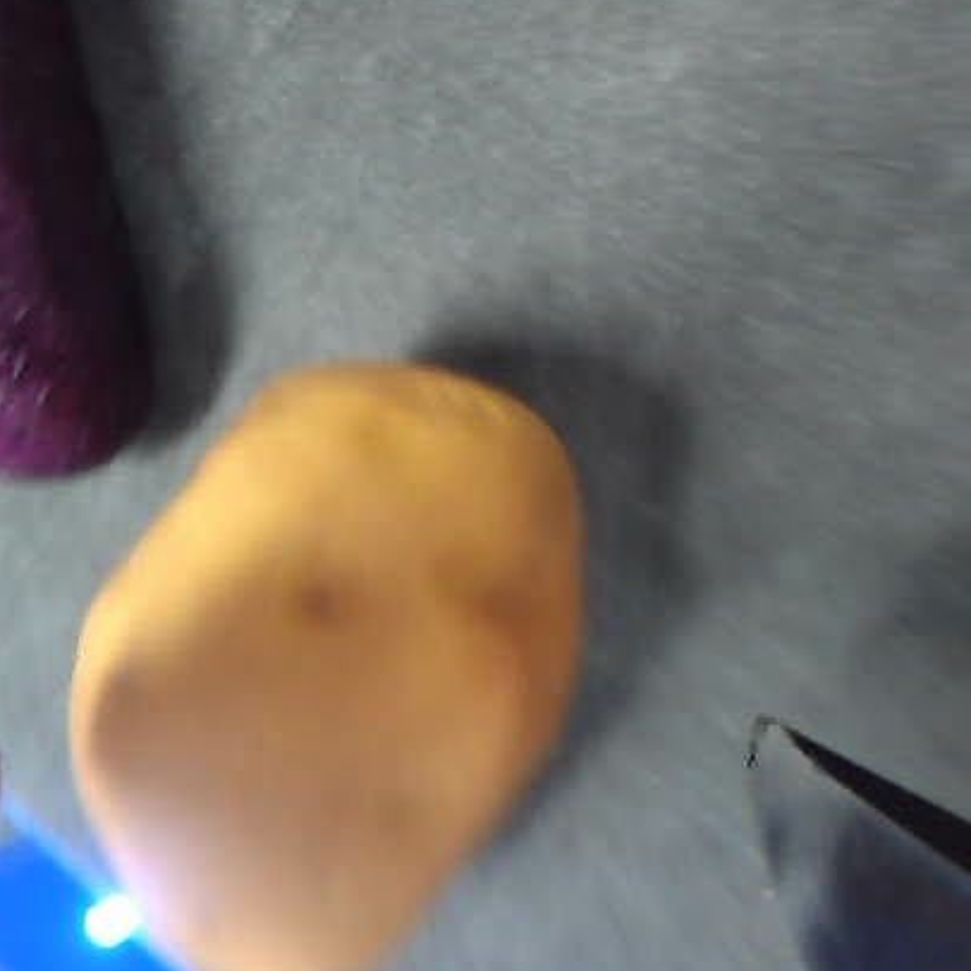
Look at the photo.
Measure longest side of the potato seen at <324, 682>.
1) 0.084m
2) 0.841m
3) 0.181m
4) 0.390m
Answer: 1
Edge to edge, how wide is the potato seen at <324, 682>?
1) 0.090m
2) 0.060m
3) 0.137m
Answer: 2
depth from camera for the potato seen at <324, 682>
1) 0.130m
2) 0.087m
3) 0.058m
Answer: 1
